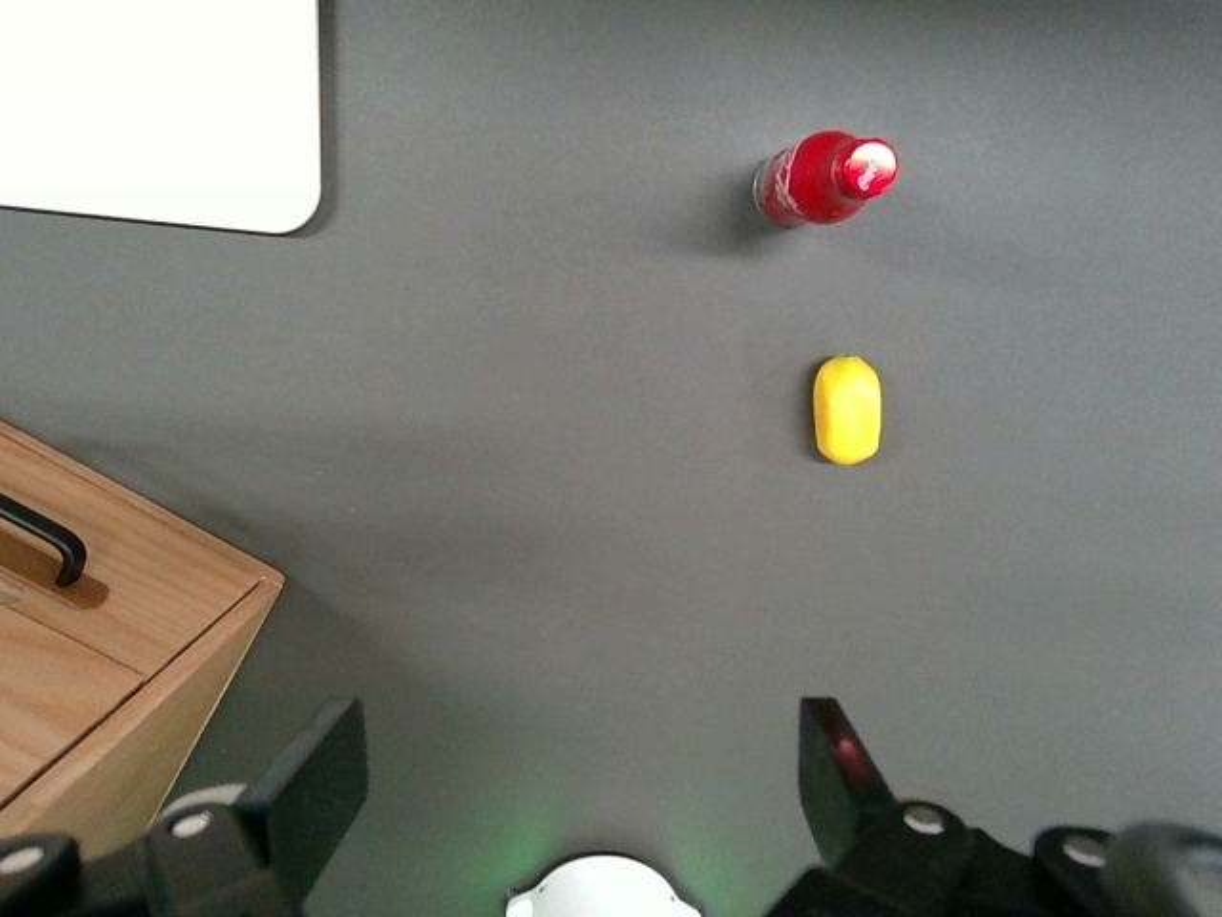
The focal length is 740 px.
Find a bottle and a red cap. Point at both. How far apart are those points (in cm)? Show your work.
Bottle: pixel (821, 180), depth ~ 38.3 cm
Red cap: pixel (867, 167), depth ~ 35.4 cm
Offset in the image plane ~ 1.5 cm
Depth offset = 38.3 - 35.4 = 2.9 cm
Straight-line distance = sqrt(offset in the image plane**2 + depth offset**2) = sqrt(1.5**2 + 2.9**2) = 3.3 cm
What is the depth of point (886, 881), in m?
0.079
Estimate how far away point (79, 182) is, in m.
0.509
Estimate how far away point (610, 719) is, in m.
0.645
